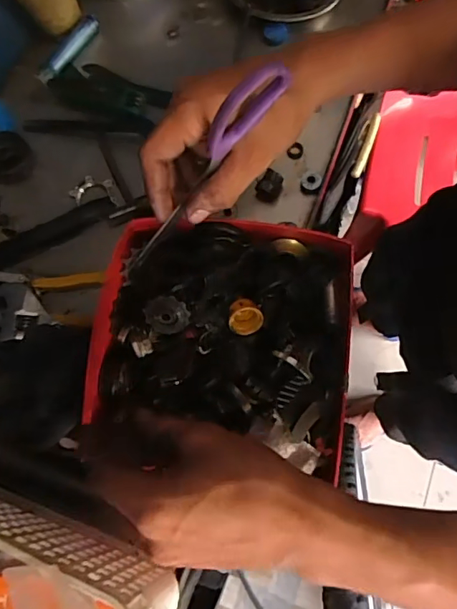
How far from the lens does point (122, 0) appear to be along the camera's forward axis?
0.633 meters

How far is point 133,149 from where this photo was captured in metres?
0.579

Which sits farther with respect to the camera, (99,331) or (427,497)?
(427,497)

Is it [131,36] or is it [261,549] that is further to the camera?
[131,36]

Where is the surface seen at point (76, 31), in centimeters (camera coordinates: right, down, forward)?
(-19.5, -35.0, 59.5)

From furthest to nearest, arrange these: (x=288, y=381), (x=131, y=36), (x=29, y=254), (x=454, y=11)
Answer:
1. (x=131, y=36)
2. (x=29, y=254)
3. (x=288, y=381)
4. (x=454, y=11)

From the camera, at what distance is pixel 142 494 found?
0.932ft

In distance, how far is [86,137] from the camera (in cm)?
57.8

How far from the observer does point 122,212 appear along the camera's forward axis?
0.543 metres

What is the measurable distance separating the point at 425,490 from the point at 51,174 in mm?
1153

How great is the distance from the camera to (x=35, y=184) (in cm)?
58.9

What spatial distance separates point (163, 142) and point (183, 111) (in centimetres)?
2.4

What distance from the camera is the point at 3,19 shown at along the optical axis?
548mm

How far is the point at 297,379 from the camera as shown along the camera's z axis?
0.402 metres

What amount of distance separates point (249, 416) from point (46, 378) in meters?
0.179

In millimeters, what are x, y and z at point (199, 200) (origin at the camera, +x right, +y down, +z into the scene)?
(-20, -71, 328)

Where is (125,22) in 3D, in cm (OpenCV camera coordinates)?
(-14.8, -40.5, 66.4)

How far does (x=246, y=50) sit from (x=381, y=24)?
12.86 inches

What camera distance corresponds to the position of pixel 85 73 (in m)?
0.599

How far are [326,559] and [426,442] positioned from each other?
1.426ft

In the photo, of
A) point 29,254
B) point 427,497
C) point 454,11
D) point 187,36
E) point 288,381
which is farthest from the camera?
point 427,497

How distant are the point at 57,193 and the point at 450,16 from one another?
0.460m

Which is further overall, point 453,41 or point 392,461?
point 392,461
